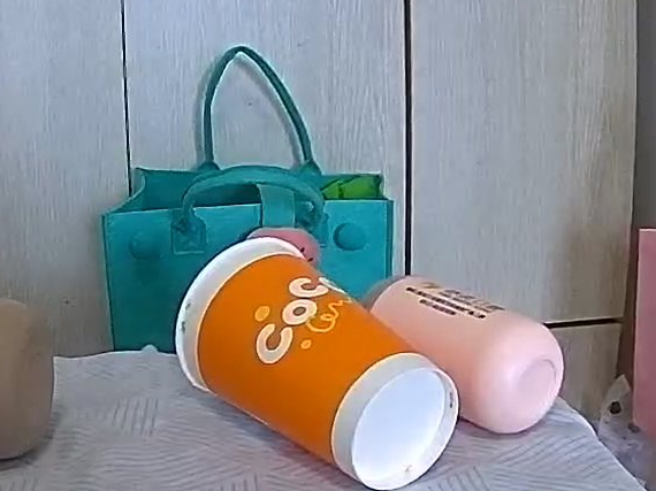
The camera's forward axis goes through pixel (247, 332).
Operator: position of the tall orange paper cup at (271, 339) wrt camera, x right, y down, z forward, units mm?
Robot: (2, -2, 385)
